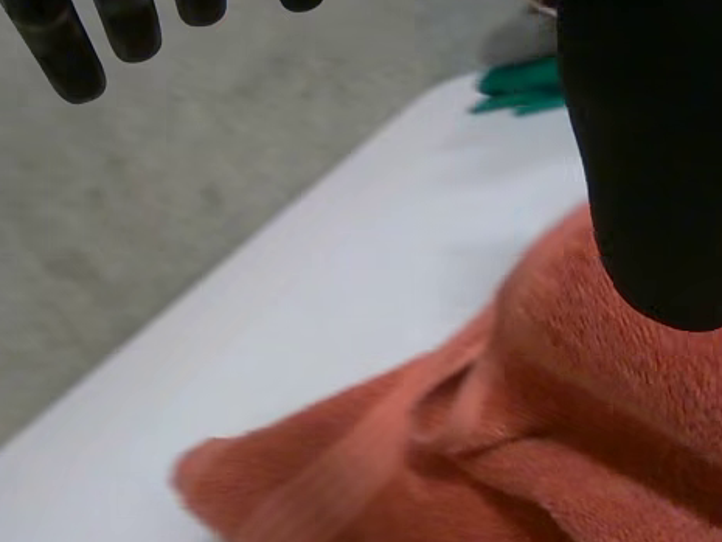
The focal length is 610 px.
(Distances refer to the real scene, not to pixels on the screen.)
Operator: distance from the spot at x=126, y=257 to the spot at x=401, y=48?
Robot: 52.7 cm
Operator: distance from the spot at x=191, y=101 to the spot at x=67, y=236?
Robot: 21.3 cm
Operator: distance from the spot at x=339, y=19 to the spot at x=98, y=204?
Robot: 42.9 cm
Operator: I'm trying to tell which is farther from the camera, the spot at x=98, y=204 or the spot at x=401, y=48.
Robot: the spot at x=401, y=48
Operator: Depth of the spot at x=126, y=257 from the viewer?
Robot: 65.6 cm
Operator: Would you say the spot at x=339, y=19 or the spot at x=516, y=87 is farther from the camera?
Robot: the spot at x=339, y=19
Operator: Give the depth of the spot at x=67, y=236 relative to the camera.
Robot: 61.4 cm
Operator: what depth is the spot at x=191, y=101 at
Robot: 69.7 cm
